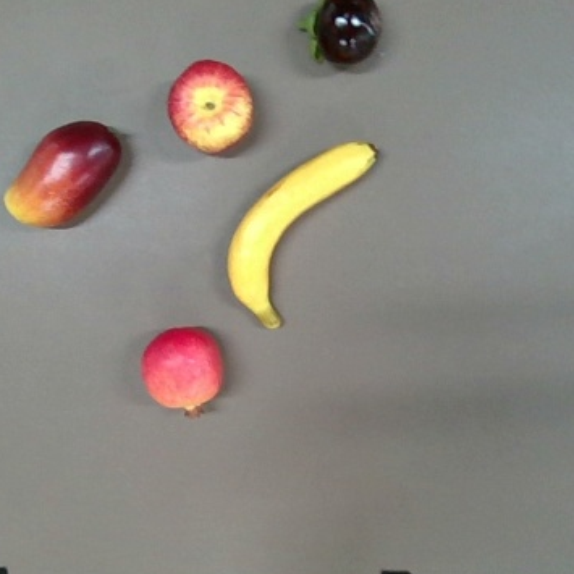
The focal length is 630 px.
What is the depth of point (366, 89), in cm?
57.8
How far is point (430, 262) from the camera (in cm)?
60.6
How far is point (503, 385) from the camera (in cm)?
62.6
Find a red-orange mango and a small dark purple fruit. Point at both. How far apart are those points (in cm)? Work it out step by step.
Red-orange mango: at (63, 173), depth ≈ 55.5 cm
Small dark purple fruit: at (346, 23), depth ≈ 52.1 cm
Offset in the image plane ≈ 27.1 cm
Depth offset = 55.5 - 52.1 = 3.4 cm
Total distance = sqrt(offset in the image plane^2 + depth offset^2) = sqrt(27.1^2 + 3.4^2) = 27.3 cm
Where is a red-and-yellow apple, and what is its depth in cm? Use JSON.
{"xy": [211, 105], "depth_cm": 53.2}
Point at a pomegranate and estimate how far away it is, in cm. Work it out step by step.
Location: (183, 369)
Edges: (182, 327), (182, 411)
Apparent size = 411 - 327 = 84 px
Real size ≈ 7.9 cm
Depth = focal length * real size / apparent size = 630 * 7.9 / 84 = 59.2 cm
